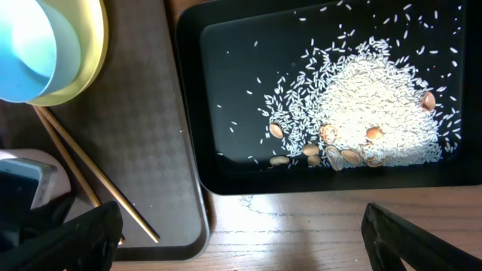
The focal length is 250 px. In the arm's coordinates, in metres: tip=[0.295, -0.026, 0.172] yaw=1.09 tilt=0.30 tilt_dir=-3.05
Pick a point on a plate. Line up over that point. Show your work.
Plate: at (84, 11)
Where the gripper would land: (267, 137)
Offset right in the picture ≈ -0.208 m
Offset up in the picture ≈ 0.140 m
Picture right, in the arm's axes = (cos(yaw), sin(yaw)) = (cos(1.09), sin(1.09)) = (0.462, 0.887)
Picture up, in the arm's axes = (-sin(yaw), cos(yaw)) = (-0.887, 0.462)
Move = offset right * picture right + offset up * picture up = -0.208 * (0.462, 0.887) + 0.140 * (-0.887, 0.462) = (-0.220, -0.120) m
New position = tip + move = (0.295, -0.026) + (-0.220, -0.120) = (0.075, -0.146) m
Length of the move = sqrt((-0.220)^2 + (-0.120)^2) = 0.251 m
Lined up already (within 0.02 m)? 0.251 >= 0.02, so no
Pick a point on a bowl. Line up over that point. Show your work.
Bowl: at (39, 40)
Where the gripper would land: (267, 137)
Offset right in the picture ≈ -0.277 m
Offset up in the picture ≈ 0.111 m
Picture right, in the arm's axes = (cos(yaw), sin(yaw)) = (cos(1.09), sin(1.09)) = (0.462, 0.887)
Picture up, in the arm's axes = (-sin(yaw), cos(yaw)) = (-0.887, 0.462)
Move = offset right * picture right + offset up * picture up = -0.277 * (0.462, 0.887) + 0.111 * (-0.887, 0.462) = (-0.226, -0.194) m
New position = tip + move = (0.295, -0.026) + (-0.226, -0.194) = (0.069, -0.220) m
Length of the move = sqrt((-0.226)^2 + (-0.194)^2) = 0.298 m
Lined up already (within 0.02 m)? 0.298 >= 0.02, so no
